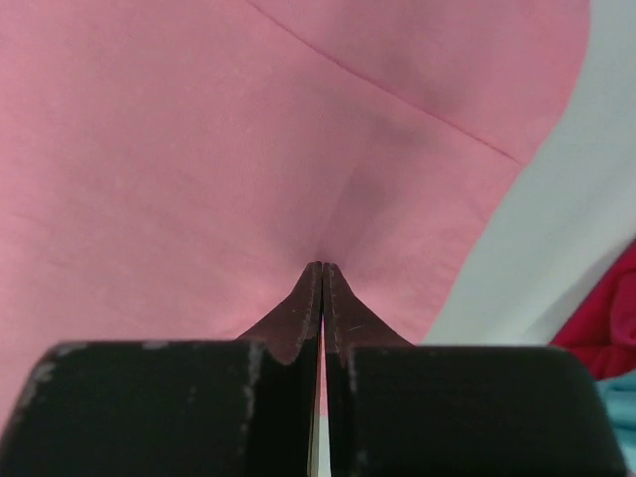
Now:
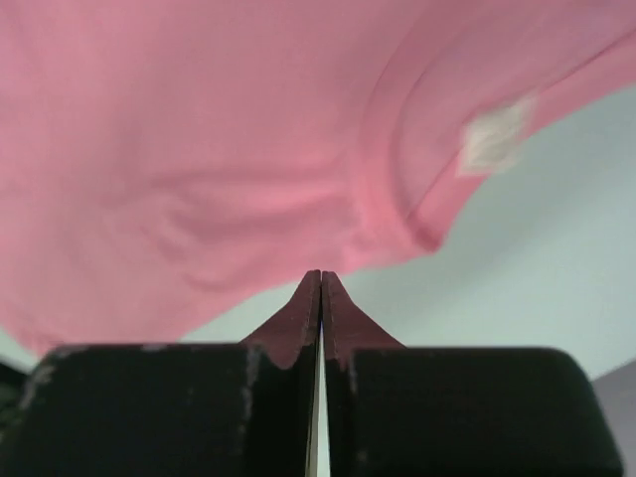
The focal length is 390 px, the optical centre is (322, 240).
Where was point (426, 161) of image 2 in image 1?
hidden
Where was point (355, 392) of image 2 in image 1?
on the gripper
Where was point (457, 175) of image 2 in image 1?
hidden
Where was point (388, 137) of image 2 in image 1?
hidden
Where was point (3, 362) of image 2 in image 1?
out of view
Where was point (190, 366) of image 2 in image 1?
on the gripper
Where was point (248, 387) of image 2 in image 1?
on the gripper
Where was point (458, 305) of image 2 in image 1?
out of view
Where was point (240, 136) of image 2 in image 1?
out of view
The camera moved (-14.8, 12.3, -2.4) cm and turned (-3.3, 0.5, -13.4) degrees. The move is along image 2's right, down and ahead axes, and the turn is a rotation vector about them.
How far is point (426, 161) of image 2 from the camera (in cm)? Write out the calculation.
Match in image 1: hidden, so can't triangulate
Estimated depth: about 22.1 cm
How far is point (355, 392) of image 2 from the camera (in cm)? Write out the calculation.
Match in image 1: it moves with the camera, so can't triangulate
Estimated depth: about 3.5 cm
